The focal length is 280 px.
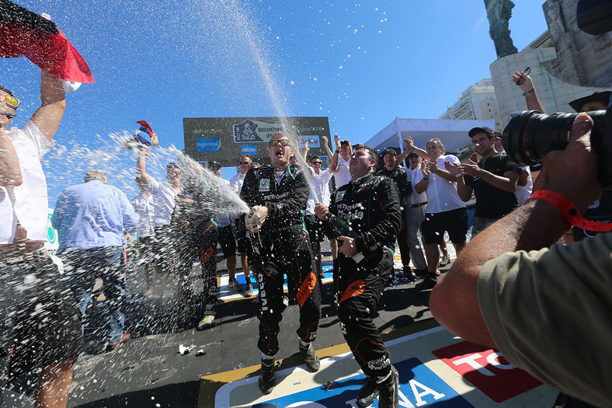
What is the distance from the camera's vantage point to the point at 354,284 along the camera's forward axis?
2355 millimetres

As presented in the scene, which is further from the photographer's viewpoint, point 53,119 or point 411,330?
point 411,330

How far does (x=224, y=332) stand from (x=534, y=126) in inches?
153

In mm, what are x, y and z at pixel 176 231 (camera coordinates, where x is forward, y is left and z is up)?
(4828, 2254, -474)

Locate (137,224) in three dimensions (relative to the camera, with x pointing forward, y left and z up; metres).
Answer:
(4.05, 2.47, -0.31)

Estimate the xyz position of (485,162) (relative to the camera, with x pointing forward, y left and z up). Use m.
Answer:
(3.78, -2.44, 0.56)

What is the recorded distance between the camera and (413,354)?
2.77 meters

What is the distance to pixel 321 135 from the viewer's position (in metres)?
23.8

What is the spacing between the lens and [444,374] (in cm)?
242

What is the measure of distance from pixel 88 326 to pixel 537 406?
4834mm

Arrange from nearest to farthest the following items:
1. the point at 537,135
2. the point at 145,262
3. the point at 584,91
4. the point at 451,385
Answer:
the point at 537,135 → the point at 451,385 → the point at 145,262 → the point at 584,91

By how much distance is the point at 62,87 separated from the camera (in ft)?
5.54

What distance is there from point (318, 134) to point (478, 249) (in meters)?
24.0

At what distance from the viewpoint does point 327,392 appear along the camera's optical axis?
2.35m

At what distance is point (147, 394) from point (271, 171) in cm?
246

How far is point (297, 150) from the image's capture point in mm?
5199

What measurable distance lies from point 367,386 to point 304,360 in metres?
0.86

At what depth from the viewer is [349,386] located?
7.89ft

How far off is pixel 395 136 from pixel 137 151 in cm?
1579

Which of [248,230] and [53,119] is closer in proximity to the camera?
[53,119]

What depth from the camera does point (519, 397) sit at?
207 centimetres

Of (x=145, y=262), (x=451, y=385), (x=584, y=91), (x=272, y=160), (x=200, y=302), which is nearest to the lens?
(x=451, y=385)
